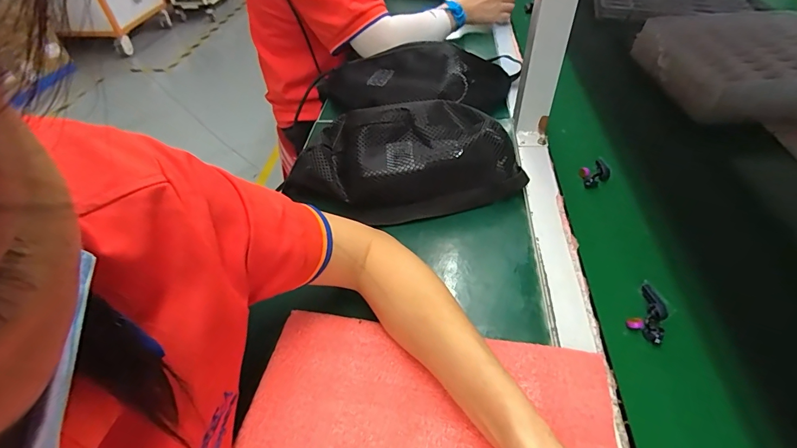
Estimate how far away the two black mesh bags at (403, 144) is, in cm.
51.9
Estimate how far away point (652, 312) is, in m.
0.341
